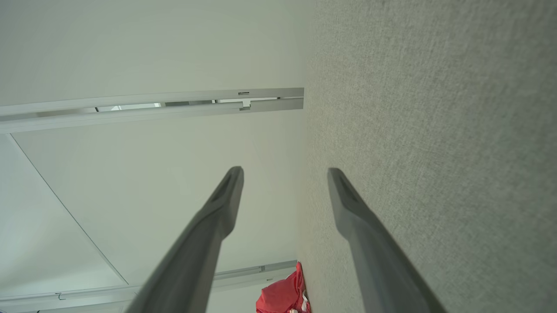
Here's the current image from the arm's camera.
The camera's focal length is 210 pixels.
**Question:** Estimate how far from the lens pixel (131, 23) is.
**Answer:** approximately 563 mm

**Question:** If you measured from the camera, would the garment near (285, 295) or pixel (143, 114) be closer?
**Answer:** the garment near (285, 295)

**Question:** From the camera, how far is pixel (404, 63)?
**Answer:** approximately 142 mm

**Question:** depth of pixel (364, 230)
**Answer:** approximately 74 mm

